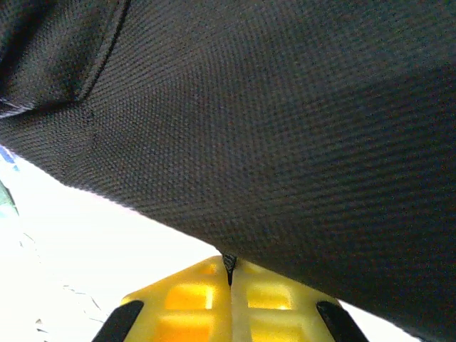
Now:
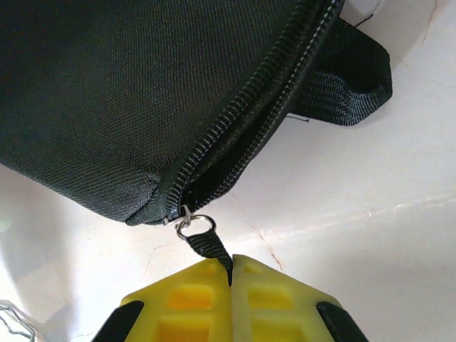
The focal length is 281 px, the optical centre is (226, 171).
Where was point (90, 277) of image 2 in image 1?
hidden
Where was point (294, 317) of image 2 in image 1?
on the gripper
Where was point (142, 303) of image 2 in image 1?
on the gripper
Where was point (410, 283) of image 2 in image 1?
out of view
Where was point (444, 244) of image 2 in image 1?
out of view
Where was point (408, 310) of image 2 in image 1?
out of view
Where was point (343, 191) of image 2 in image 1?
out of view
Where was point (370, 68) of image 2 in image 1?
out of view
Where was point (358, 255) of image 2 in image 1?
out of view
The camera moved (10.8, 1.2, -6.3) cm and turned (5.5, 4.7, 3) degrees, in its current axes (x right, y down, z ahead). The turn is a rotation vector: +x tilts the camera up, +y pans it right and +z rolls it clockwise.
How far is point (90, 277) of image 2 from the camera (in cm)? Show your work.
In image 1: hidden, so can't triangulate
Depth by eye ≈ 29.0 cm
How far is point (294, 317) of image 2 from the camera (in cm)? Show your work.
In image 1: it moves with the camera, so can't triangulate
Depth by eye ≈ 5.9 cm
